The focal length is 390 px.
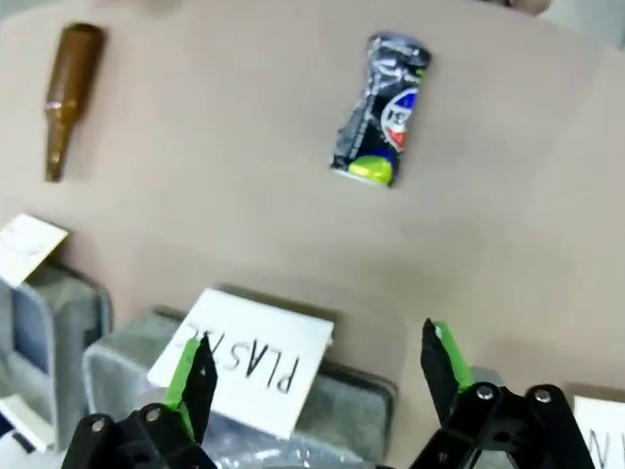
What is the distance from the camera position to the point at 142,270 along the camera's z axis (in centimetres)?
39.9

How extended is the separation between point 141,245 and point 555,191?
15.83 inches

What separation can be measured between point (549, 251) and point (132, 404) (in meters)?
0.448

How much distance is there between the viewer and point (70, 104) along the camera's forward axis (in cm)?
37.2

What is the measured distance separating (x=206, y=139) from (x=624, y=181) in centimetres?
37.6

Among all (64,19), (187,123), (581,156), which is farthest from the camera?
(64,19)

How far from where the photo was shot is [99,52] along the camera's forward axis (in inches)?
15.21

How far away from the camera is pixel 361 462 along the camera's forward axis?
0.771ft

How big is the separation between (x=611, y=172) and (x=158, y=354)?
41.4cm

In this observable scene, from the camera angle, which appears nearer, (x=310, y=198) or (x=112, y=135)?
(x=310, y=198)

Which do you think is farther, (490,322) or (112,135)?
(112,135)

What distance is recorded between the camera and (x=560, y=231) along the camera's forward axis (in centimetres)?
26.8

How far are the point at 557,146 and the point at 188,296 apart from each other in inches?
14.58

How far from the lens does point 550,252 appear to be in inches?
10.76

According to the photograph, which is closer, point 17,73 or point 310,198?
point 310,198

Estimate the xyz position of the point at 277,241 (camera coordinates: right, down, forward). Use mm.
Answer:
(-31, 6, 344)

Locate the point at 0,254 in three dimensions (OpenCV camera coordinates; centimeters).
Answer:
(-40.9, 2.2, 39.4)

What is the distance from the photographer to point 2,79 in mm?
465

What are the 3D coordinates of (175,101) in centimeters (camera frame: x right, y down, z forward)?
(-13.7, -13.5, 36.0)

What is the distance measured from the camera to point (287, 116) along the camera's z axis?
0.327 meters

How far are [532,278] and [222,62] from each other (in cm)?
33.6

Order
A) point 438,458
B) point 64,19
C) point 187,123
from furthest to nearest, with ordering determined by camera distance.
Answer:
point 64,19, point 187,123, point 438,458

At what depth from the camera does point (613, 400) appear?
0.262 metres
